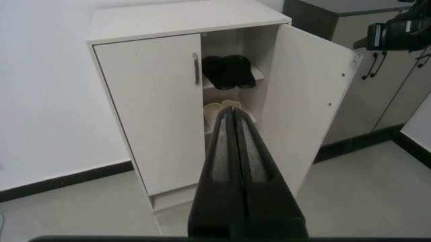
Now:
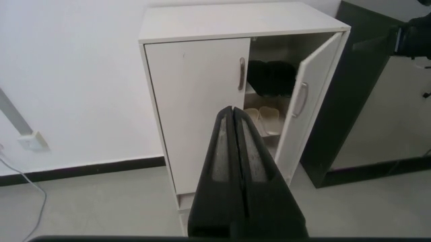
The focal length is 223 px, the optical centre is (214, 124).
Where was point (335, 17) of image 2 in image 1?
[282, 11]
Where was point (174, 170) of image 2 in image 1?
[143, 172]
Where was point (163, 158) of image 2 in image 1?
[130, 162]
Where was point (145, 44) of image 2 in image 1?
[94, 45]
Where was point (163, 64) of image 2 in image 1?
[116, 65]
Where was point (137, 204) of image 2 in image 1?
[109, 211]
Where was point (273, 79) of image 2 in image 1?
[230, 73]
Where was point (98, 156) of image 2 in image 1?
[61, 168]
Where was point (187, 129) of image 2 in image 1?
[150, 128]
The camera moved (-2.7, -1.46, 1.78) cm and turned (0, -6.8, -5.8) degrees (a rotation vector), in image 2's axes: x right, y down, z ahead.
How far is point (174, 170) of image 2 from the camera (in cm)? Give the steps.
In image 1: (143, 172)
Lens distortion: small
Corrected for the turn = (143, 172) rotated by (0, 6.8, 5.8) degrees = (167, 165)
Shift in x = 167 - 174 = -7 px, too small to triangulate
Depth ~ 64.3 cm
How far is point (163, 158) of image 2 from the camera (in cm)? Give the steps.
In image 1: (130, 162)
Lens distortion: small
Corrected for the turn = (130, 162) rotated by (0, 6.8, 5.8) degrees = (156, 154)
Shift in x = 156 - 163 = -7 px, too small to triangulate
Depth ~ 95.6 cm
